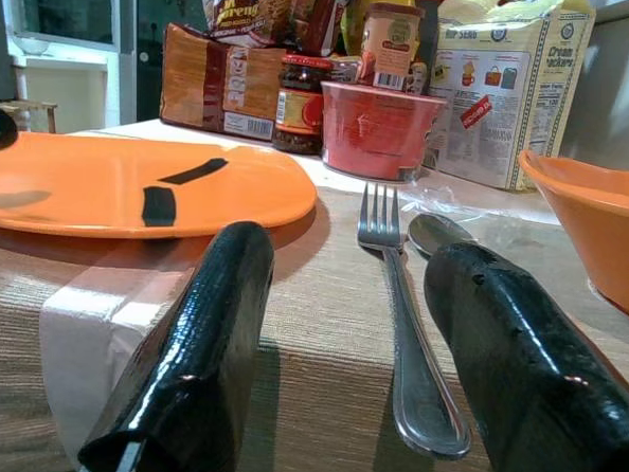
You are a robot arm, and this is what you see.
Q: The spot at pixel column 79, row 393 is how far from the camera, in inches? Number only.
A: 6.1
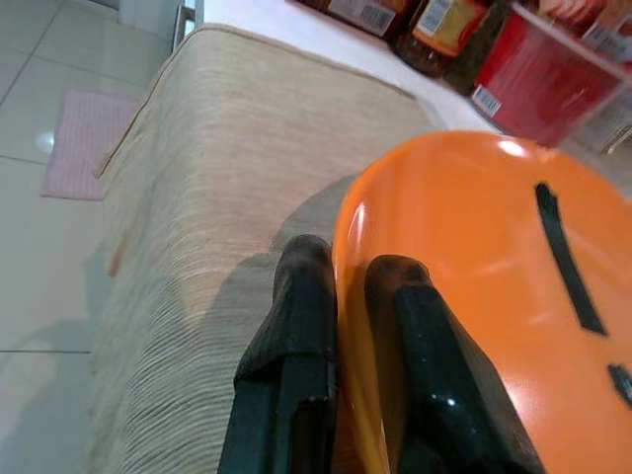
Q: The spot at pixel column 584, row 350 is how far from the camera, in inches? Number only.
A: 6.0
